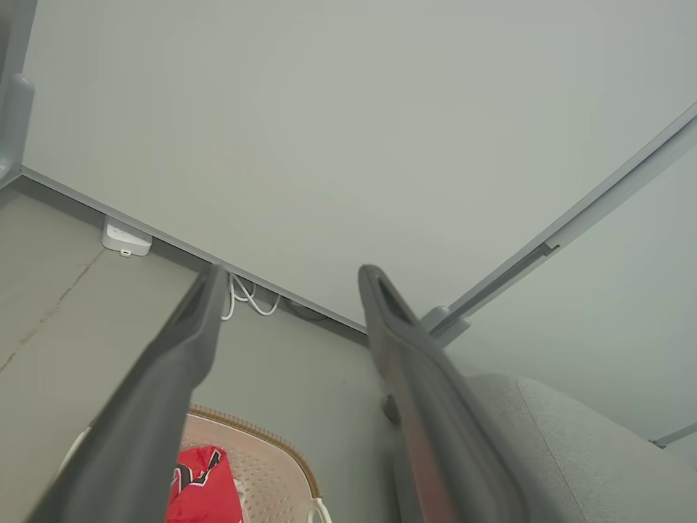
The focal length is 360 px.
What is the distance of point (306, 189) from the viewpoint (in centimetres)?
67.1

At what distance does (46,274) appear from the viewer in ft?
1.82

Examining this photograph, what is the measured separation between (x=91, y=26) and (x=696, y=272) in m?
1.32

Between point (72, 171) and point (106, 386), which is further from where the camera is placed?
point (72, 171)

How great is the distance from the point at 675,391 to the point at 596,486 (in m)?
1.02

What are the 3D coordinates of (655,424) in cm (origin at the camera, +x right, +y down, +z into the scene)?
(108.1, 57.5, 134.3)

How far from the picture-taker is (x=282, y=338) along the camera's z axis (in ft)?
2.71

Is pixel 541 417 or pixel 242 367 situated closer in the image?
pixel 541 417

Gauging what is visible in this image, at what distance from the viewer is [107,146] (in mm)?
575

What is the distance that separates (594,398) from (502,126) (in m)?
1.02

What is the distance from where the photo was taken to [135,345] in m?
0.58

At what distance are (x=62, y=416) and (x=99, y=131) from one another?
46.1cm

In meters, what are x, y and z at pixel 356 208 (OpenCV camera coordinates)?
(0.015, -0.106, 0.708)

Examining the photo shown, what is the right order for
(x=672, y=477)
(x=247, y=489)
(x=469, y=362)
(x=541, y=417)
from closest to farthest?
(x=247, y=489) → (x=541, y=417) → (x=672, y=477) → (x=469, y=362)

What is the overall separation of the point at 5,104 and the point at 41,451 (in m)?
0.54

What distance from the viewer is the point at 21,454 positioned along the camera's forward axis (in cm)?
38.8

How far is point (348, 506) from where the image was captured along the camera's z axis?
2.125 feet

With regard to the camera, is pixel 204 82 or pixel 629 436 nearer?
pixel 204 82

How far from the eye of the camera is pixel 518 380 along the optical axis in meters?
0.65

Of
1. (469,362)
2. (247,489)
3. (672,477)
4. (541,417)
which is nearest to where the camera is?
(247,489)

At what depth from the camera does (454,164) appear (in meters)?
0.67

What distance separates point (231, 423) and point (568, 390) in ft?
3.64

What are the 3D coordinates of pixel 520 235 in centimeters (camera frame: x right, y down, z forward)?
(36.1, -5.6, 79.4)
